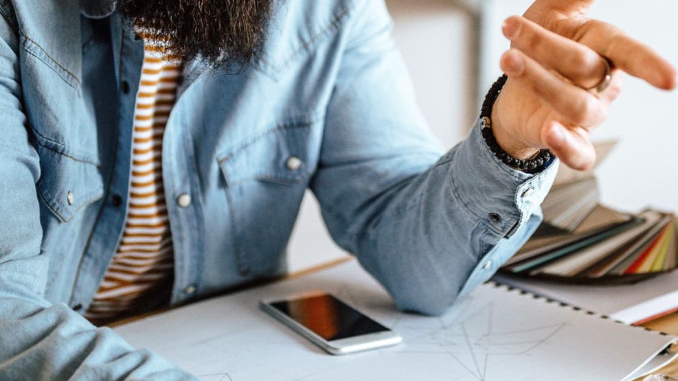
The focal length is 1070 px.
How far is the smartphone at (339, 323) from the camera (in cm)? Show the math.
Edges: (260, 303), (400, 341)
True size parallel to the image plane ≈ 13.6 cm
Size in the image = sqrt((400 - 260)^2 + (341 - 303)^2) = 145 px
Depth = focal length * true size / size in the image = 1070 * 13.6 / 145 = 100.4 cm
